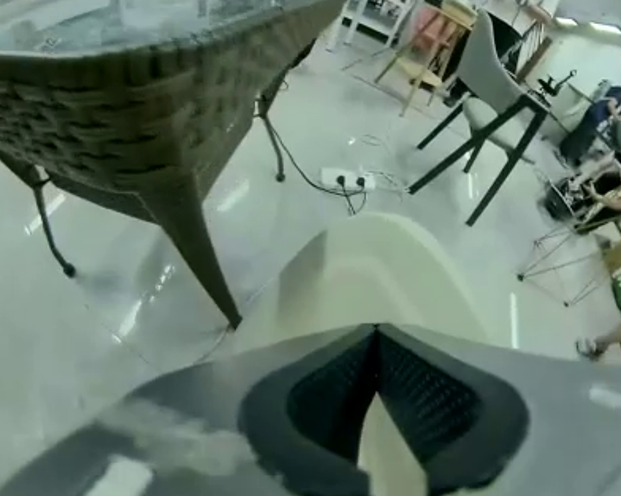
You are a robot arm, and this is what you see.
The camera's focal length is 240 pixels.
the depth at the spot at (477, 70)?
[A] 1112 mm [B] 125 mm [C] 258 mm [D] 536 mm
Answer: D
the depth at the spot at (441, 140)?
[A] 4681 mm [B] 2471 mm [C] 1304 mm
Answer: C
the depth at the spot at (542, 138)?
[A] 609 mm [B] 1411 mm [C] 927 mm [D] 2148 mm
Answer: D
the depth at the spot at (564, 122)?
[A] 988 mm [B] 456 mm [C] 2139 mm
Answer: C
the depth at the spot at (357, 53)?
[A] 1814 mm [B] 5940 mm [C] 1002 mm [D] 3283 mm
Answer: A
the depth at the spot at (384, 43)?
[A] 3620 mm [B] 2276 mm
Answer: B
